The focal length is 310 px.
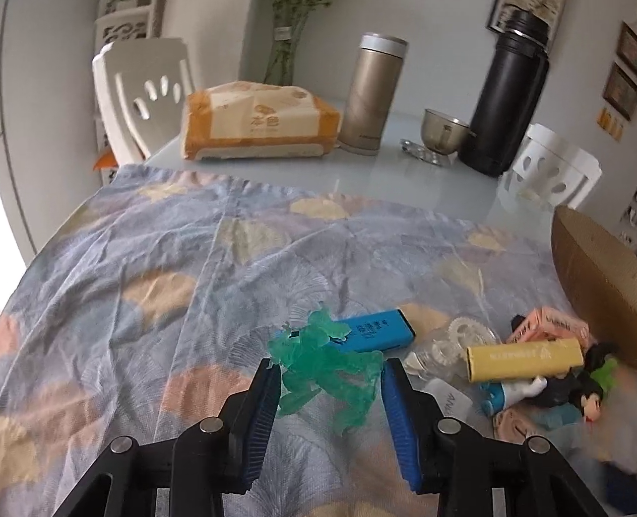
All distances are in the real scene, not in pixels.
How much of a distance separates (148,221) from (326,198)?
0.563ft

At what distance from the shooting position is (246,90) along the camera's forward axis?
13.65 inches

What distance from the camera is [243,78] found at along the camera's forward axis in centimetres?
72.1

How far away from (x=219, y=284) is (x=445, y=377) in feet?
0.501

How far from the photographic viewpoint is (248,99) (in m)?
0.334

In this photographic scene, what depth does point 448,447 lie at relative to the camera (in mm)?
64

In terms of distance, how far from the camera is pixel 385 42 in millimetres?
357

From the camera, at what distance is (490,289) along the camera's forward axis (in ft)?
0.815

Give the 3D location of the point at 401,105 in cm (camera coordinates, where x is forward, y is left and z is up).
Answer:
(90.7, -26.7, 50.7)

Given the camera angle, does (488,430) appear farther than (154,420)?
Yes

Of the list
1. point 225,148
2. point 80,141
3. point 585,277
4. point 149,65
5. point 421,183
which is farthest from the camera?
point 80,141

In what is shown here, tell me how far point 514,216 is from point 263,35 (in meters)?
0.772

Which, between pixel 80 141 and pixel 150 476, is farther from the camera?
pixel 80 141

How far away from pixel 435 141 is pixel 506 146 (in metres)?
0.151

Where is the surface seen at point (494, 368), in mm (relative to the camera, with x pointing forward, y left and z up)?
(144, -98, -59)

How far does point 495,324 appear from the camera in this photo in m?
0.213

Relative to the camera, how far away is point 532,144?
779mm

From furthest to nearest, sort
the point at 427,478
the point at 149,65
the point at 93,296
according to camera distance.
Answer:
the point at 149,65 > the point at 93,296 > the point at 427,478

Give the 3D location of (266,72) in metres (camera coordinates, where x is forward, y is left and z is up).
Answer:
(0.782, 0.154, 0.549)

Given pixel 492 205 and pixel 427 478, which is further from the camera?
pixel 492 205

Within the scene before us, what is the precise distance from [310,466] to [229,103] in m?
0.361

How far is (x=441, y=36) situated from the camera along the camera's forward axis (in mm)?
737

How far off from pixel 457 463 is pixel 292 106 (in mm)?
397
